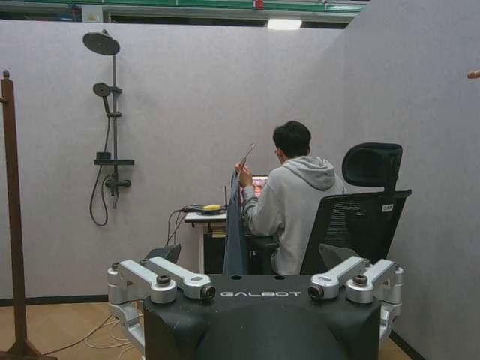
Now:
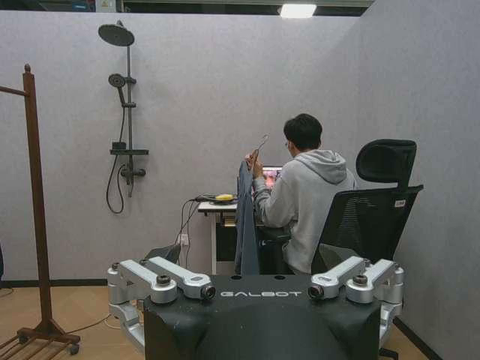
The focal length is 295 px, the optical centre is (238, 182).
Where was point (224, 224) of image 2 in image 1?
[212, 235]
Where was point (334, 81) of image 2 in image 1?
[320, 91]
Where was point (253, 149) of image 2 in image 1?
[241, 158]
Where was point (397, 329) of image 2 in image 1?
[390, 340]
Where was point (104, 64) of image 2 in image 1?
[89, 74]
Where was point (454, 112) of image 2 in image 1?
[438, 118]
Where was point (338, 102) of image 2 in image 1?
[325, 111]
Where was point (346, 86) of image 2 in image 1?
[332, 96]
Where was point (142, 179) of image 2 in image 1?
[127, 190]
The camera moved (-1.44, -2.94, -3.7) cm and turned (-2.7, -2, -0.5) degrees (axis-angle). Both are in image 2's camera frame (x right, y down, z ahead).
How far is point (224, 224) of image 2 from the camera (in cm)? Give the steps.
In image 1: (212, 235)
Lens distortion: small
Without the rotation = (212, 235) rotated by (2.7, 2, 0.5) degrees = (222, 220)
Disparity in y = 220 − 224 = -4 px, too small to triangulate
Depth by eye ≈ 193.9 cm
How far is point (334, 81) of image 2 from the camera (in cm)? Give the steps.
In image 1: (320, 91)
Lens distortion: small
Without the rotation = (320, 91) rotated by (2.7, 2, 0.5) degrees = (333, 75)
Disparity in y = 75 − 81 = -6 px, too small to triangulate
Depth by eye ≈ 235.6 cm
